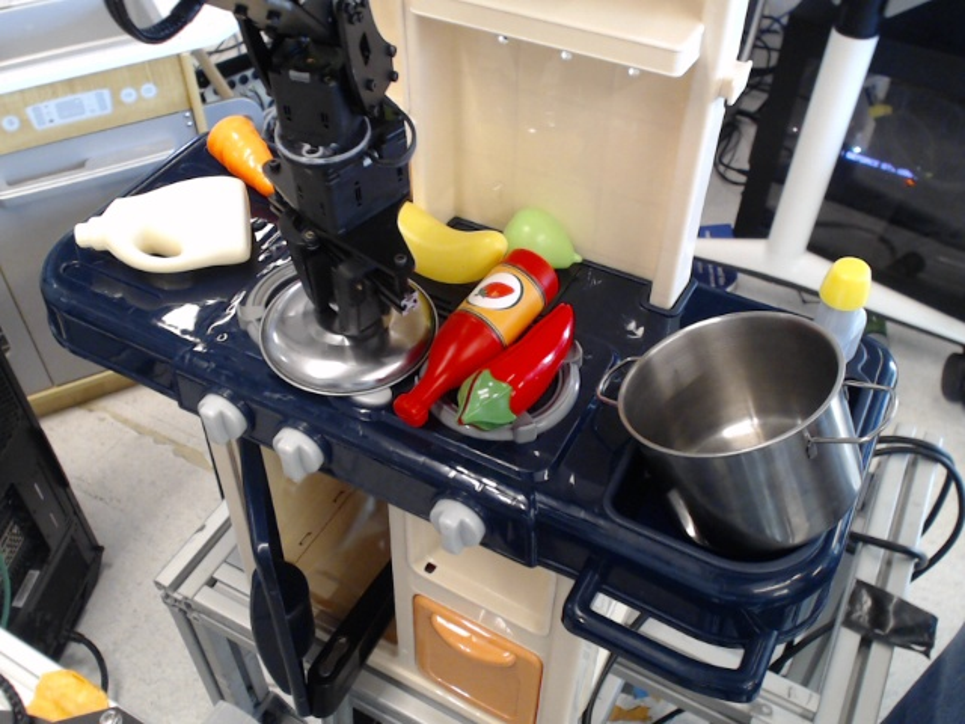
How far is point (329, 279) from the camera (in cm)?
46.4
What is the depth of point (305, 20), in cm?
30.7
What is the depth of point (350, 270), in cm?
41.4
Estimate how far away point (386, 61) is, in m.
0.38
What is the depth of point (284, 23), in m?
0.32
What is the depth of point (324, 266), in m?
0.46
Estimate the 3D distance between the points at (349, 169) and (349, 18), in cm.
7.2
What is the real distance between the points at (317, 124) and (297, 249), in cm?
8.3
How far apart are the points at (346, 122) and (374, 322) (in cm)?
11.3
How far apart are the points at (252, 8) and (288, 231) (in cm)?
14.0
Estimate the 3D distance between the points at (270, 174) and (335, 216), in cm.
5.9
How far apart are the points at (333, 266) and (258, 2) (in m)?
0.18
